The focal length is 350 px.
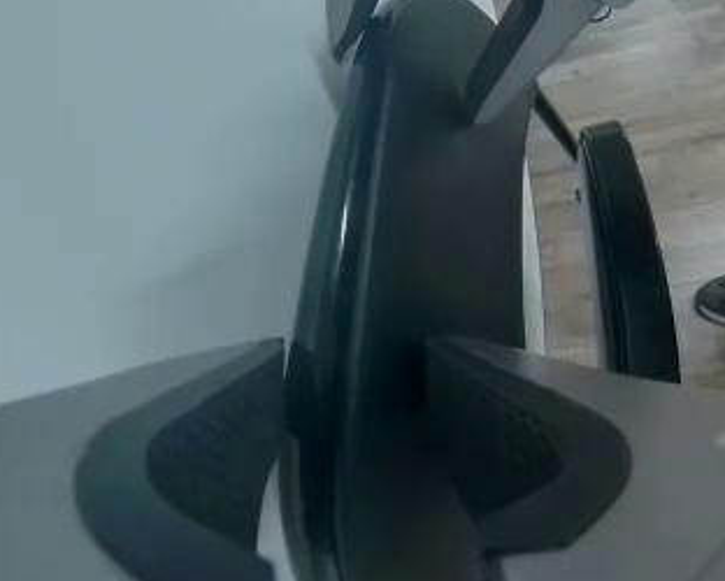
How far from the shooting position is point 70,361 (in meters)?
0.084

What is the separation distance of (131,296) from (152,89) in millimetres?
68

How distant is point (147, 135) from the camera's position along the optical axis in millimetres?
94

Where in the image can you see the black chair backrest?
(412,261)

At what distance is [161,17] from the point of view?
0.087m

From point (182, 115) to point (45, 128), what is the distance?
0.154 ft

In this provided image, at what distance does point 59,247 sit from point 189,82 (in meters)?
0.072

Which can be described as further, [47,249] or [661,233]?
[661,233]

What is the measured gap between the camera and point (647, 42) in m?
0.826

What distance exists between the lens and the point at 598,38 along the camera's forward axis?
3.053 feet

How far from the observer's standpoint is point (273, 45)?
0.136 meters

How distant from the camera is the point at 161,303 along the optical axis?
0.107m

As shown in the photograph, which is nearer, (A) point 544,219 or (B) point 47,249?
(B) point 47,249

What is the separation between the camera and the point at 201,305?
0.395 ft

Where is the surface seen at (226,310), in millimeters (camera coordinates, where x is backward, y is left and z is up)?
(-130, 50, -9)

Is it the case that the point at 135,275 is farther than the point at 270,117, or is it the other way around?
the point at 270,117

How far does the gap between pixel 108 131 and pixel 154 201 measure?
0.026 meters

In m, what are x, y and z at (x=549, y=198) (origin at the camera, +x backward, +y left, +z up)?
(-0.934, -0.549, 0.239)
